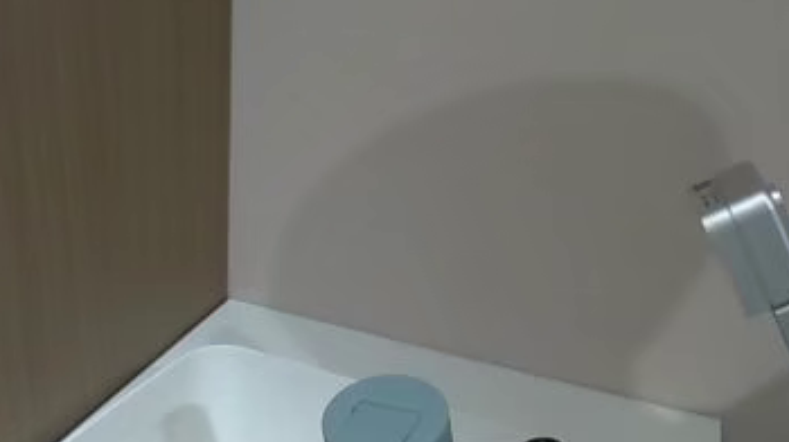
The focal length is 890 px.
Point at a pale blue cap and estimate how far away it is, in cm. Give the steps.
Location: (386, 427)
Edge pixels: (326, 441), (449, 431)
Size in pixels = √((449 - 326)² + (441 - 431)²) = 123 px
Physical size ≈ 4.9 cm
Distance from the camera = focal length × physical size / size in pixels = 890 × 4.9 / 123 = 35.5 cm
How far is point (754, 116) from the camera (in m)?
0.68
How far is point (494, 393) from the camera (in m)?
0.80
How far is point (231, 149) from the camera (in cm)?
83.9
